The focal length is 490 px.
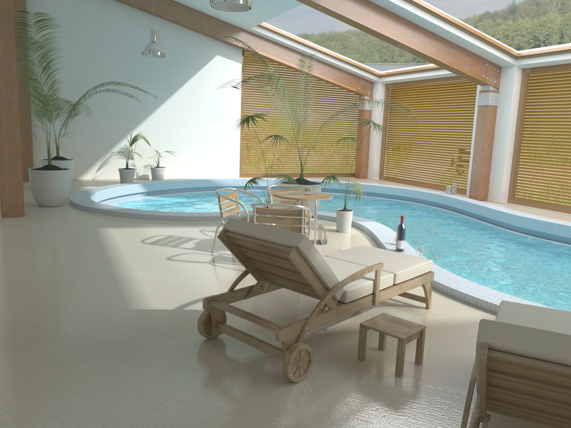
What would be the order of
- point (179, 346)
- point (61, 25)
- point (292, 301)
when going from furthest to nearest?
point (61, 25) → point (292, 301) → point (179, 346)

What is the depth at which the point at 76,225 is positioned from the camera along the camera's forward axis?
708 cm

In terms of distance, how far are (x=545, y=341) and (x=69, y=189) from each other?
10.9 meters

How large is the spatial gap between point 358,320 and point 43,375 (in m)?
2.26

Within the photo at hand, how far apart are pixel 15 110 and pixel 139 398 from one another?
6165mm

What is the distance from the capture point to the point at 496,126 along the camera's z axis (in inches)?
448

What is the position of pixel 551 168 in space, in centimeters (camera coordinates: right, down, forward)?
(575, -99, 1067)

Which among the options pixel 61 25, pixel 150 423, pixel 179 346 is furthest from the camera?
pixel 61 25

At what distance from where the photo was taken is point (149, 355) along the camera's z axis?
3195 millimetres

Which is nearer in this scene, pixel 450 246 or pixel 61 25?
pixel 450 246

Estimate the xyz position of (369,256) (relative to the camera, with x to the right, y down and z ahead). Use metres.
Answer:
(0.71, 0.36, 4.17)

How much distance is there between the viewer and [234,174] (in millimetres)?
14509

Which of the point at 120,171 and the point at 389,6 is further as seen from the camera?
the point at 120,171

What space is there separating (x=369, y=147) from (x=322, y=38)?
23.7 feet

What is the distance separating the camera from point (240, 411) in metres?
2.60

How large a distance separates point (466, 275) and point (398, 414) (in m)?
4.00

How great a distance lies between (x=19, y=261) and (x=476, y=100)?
1045 cm

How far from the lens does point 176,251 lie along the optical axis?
232 inches

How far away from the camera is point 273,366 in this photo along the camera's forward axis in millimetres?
3109

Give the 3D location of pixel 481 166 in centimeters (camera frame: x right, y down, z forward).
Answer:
(453, -110, 1142)

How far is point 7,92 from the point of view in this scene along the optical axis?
23.7 ft

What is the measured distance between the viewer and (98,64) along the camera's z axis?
12498 millimetres

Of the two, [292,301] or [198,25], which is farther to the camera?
[198,25]
